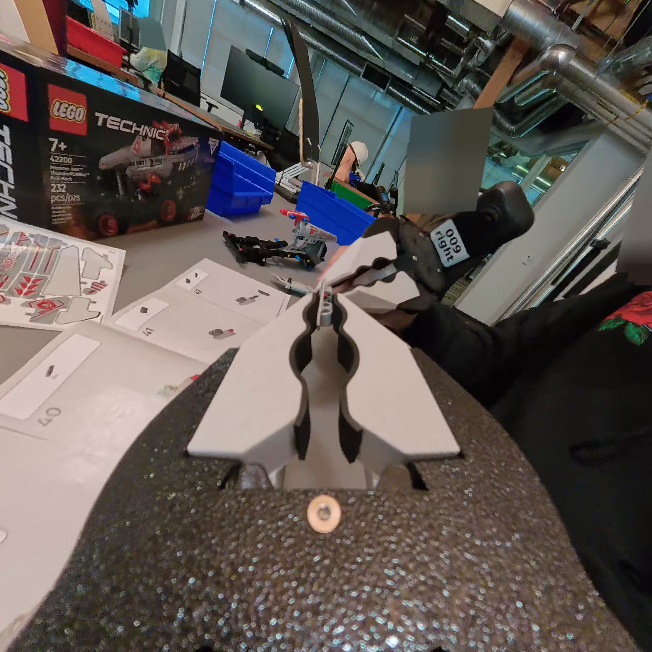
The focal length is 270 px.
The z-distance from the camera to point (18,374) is 15 cm.
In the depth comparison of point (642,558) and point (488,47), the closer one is point (642,558).
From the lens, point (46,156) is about 22 cm away.
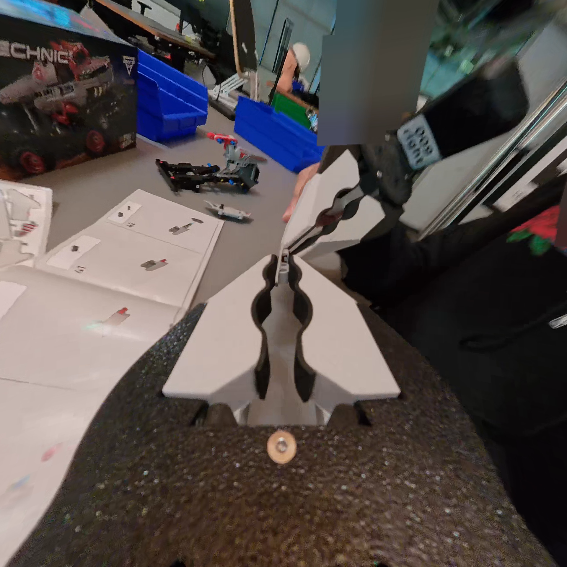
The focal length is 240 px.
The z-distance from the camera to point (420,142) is 20 cm.
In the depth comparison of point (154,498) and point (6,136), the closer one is point (154,498).
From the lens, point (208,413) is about 6 cm away.
